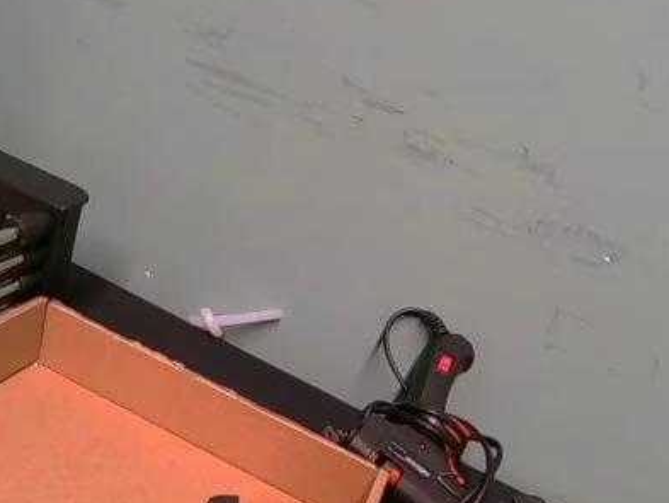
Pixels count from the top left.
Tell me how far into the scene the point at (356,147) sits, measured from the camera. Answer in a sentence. The estimated depth of the point at (356,147) from the camera is 39.3 centimetres.
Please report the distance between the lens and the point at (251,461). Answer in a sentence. From the look of it, the point at (251,461) is 33.5 centimetres from the camera.
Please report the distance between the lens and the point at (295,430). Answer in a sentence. The point at (295,430) sits 32.3 centimetres from the camera.
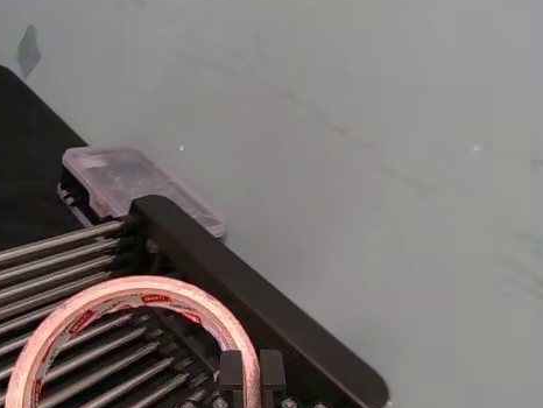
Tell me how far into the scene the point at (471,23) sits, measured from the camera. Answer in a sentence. The estimated depth of the point at (471,23) from the camera is 28.3 centimetres.
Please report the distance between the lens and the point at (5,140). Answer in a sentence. From the look of it, the point at (5,140) is 50.5 centimetres from the camera.
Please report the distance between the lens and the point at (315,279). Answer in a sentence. The point at (315,279) sits 38.1 centimetres from the camera.
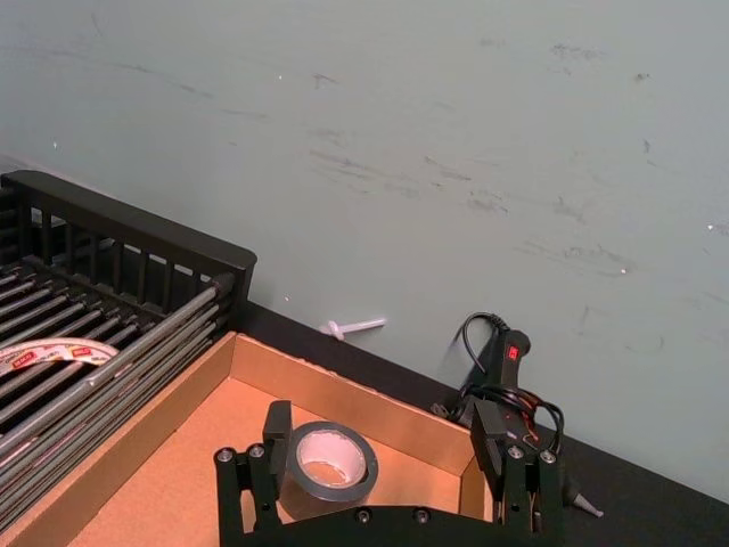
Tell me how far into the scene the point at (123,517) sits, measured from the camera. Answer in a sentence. The estimated depth of the point at (123,517) from the camera is 23.1 centimetres.
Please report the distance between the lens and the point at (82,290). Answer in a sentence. From the look of it, the point at (82,290) is 36.6 centimetres from the camera.
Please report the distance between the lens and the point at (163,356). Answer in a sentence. The point at (163,356) sits 26.5 centimetres from the camera.
